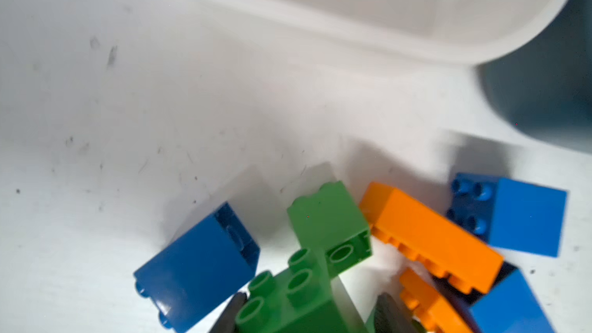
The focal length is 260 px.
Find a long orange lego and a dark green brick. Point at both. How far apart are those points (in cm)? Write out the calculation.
Long orange lego: at (430, 240), depth ≈ 12.0 cm
Dark green brick: at (329, 222), depth ≈ 12.2 cm
Gap in the image plane ≈ 4.7 cm
Depth gap = 12.2 - 12.0 = 0.2 cm
Straight-line distance = sqrt(gap in the image plane^2 + depth gap^2) = sqrt(4.7^2 + 0.2^2) = 4.7 cm
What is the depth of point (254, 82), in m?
0.142
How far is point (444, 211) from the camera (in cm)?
15.4
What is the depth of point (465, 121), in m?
0.155
